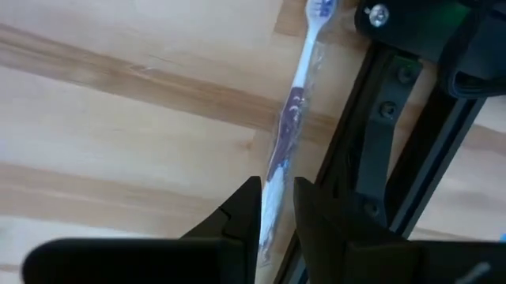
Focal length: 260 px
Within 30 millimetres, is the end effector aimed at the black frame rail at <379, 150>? No.
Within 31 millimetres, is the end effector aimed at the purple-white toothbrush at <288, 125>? Yes.
